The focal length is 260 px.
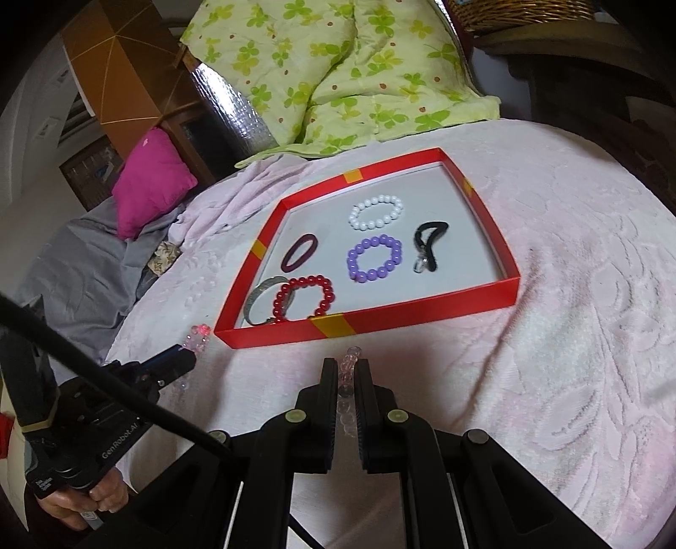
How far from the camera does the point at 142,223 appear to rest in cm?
70.1

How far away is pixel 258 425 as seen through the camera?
18.2 cm

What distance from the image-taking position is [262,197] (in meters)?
0.572

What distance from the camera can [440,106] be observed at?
20.92 inches

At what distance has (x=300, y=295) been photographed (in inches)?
9.99

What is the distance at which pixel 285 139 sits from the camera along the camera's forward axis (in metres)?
0.790

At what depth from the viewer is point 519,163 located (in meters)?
0.272

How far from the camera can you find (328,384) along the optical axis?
0.321 feet

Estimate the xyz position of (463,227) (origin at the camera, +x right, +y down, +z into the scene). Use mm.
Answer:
(117, -68, 226)

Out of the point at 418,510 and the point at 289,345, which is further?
the point at 289,345

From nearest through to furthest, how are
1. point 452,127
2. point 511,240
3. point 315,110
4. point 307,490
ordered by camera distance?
1. point 307,490
2. point 511,240
3. point 452,127
4. point 315,110

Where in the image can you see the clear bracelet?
[349,368]

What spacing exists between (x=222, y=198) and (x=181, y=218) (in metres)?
0.207

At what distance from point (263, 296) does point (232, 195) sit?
1.435ft

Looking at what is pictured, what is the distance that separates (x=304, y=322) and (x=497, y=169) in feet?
1.060

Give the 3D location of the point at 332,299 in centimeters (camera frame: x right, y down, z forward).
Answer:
(-0.9, 0.2, 23.1)

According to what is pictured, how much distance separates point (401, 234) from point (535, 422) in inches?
8.14

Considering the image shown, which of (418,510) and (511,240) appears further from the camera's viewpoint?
(511,240)
